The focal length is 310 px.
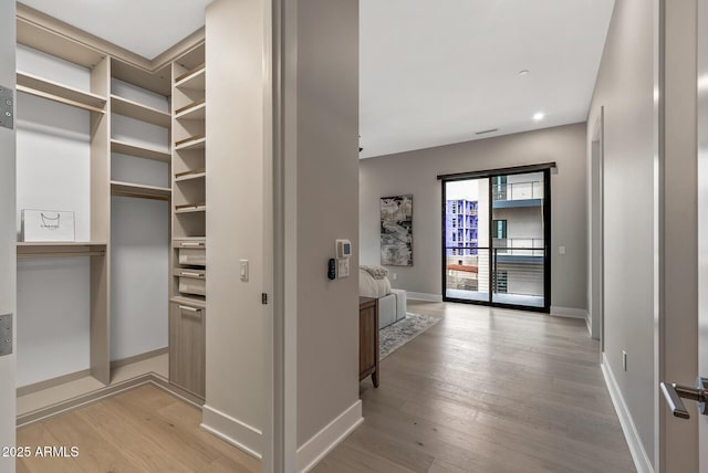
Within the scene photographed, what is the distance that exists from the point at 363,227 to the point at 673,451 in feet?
19.2

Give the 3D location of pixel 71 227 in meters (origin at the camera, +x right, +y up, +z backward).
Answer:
(-2.27, 0.08, -2.46)

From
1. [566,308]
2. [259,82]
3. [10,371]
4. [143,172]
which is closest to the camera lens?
[10,371]

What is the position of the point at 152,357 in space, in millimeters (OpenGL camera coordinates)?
(-2016, -1210, -3055)

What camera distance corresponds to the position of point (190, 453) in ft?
5.76

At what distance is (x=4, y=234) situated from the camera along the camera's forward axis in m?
0.68

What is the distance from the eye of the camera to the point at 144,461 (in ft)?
5.55

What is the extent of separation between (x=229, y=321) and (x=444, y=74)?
315cm

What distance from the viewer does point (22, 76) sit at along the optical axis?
2.10m

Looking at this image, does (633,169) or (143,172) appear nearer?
(633,169)

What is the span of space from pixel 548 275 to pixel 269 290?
4.94 metres

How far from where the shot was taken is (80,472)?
163 cm

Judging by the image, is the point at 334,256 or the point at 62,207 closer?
the point at 334,256

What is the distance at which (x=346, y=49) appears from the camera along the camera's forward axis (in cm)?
190

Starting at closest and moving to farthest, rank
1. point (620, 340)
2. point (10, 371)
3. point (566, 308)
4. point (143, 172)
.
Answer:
point (10, 371), point (620, 340), point (143, 172), point (566, 308)

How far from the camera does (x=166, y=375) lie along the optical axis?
2619 millimetres

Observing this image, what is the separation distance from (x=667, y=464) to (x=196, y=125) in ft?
11.2

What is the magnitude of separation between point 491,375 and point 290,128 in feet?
8.65

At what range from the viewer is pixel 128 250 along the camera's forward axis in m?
2.94

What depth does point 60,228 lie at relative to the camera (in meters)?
2.39

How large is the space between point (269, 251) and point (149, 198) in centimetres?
226

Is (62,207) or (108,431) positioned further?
(62,207)

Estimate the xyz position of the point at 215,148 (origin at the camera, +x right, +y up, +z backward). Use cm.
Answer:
(-90, 57, -199)
